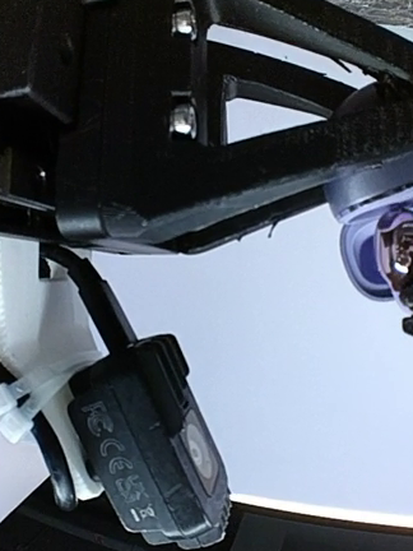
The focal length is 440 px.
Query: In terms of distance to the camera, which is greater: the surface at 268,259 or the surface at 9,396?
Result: The surface at 268,259.
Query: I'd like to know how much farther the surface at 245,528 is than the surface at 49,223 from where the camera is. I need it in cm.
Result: 228cm.
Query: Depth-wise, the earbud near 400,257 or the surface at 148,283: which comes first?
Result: The earbud near 400,257.
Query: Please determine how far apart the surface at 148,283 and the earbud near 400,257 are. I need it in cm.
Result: 78cm.
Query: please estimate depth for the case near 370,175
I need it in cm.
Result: 9cm.
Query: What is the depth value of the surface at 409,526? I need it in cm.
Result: 212cm.
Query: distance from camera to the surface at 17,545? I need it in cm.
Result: 229cm.
